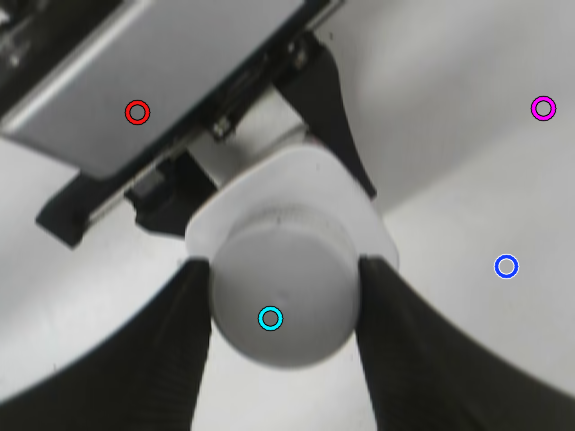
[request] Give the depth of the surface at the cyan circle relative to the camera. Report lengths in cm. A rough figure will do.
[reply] 11 cm
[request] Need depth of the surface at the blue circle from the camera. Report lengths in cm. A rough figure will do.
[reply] 22 cm
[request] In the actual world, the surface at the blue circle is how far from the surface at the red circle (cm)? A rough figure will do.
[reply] 20 cm
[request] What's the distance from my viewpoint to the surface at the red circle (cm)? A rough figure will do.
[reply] 8 cm
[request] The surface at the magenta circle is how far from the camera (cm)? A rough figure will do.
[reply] 20 cm
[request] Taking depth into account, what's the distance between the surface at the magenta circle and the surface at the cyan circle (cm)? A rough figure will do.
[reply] 17 cm
